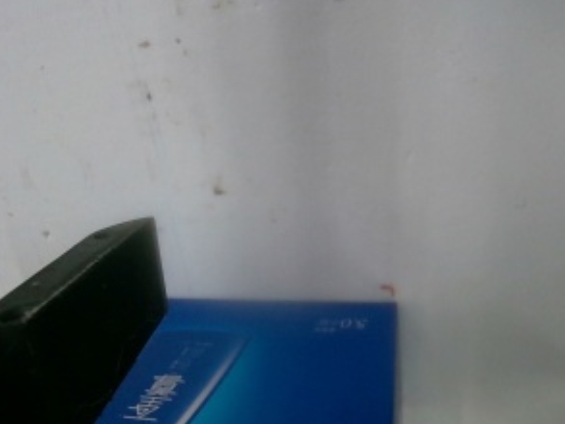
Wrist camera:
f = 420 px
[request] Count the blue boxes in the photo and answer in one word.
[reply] One
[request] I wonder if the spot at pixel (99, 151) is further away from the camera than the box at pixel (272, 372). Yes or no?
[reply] yes
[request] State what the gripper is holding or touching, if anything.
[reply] The black gripper finger overlaps the blue box in view, but it isn't clear whether it is touching it.
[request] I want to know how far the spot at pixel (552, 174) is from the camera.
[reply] 235 mm
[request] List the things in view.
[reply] Blue box, black gripper finger, whitish surface
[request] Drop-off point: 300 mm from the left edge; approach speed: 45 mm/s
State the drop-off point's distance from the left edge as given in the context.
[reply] The drop-off point is given as 300 mm from the left edge.
